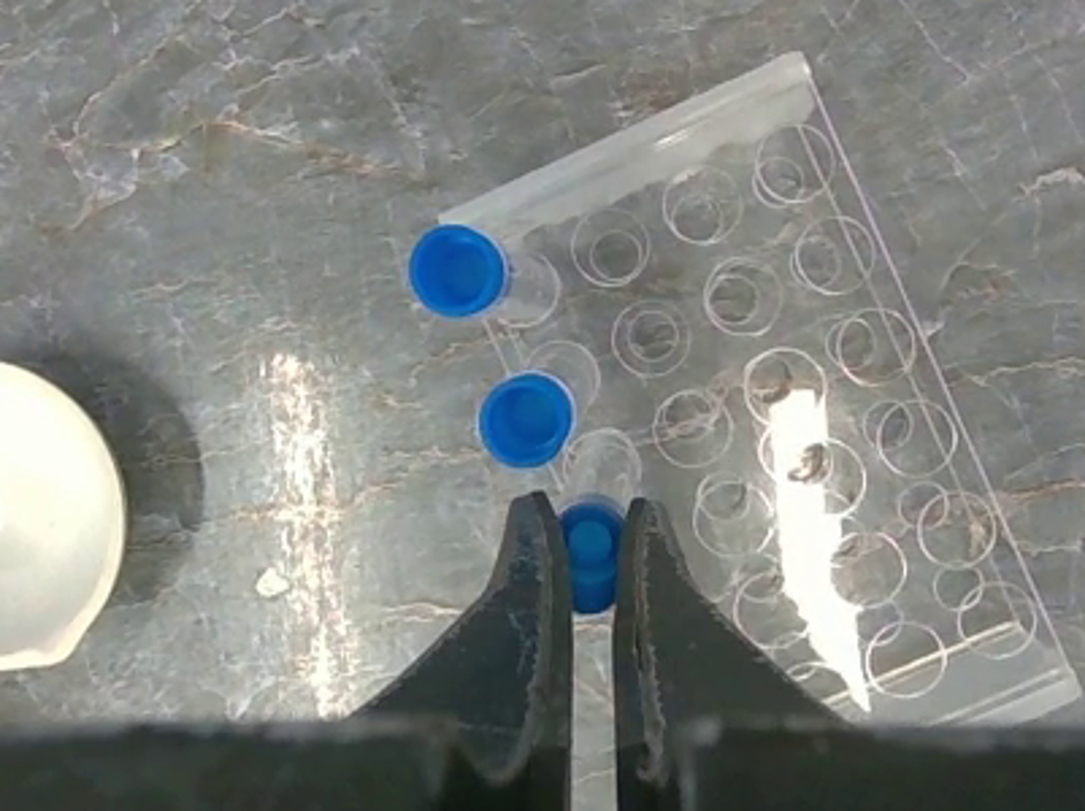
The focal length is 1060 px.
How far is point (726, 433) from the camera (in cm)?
23.2
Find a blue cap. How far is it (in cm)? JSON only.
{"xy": [455, 268], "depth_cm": 14.1}
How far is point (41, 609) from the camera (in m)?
0.221
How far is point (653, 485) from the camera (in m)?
0.233
